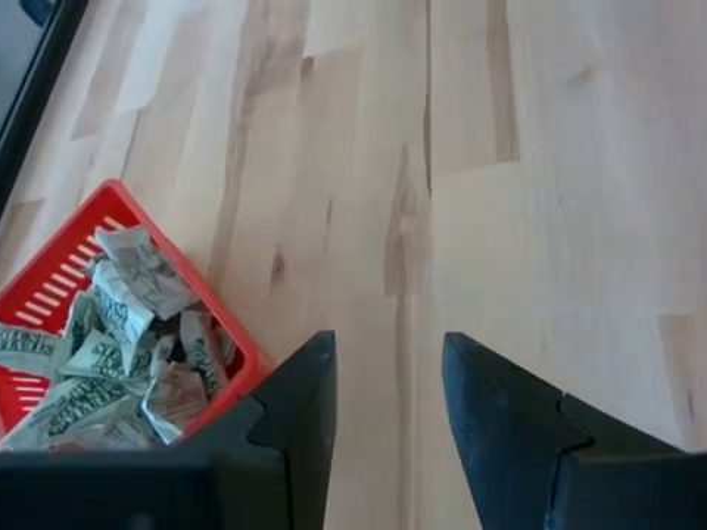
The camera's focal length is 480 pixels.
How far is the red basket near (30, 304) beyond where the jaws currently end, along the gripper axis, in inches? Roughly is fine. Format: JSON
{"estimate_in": 5}

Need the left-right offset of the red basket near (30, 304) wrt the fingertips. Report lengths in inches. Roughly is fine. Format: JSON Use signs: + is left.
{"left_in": 7}

